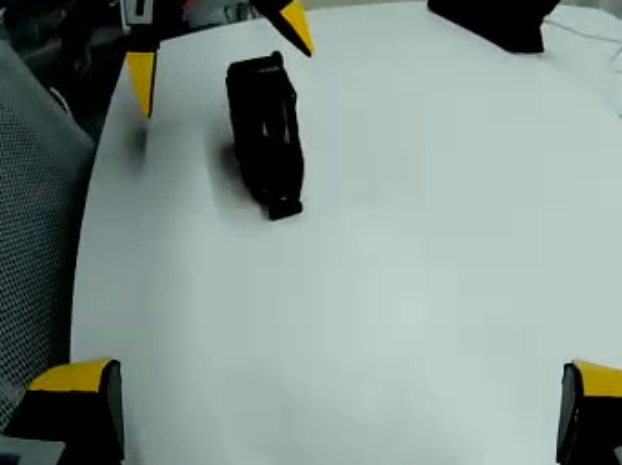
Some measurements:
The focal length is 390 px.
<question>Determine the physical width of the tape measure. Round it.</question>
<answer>0.05 m</answer>
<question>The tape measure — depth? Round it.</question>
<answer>0.26 m</answer>
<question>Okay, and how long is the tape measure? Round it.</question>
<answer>0.12 m</answer>
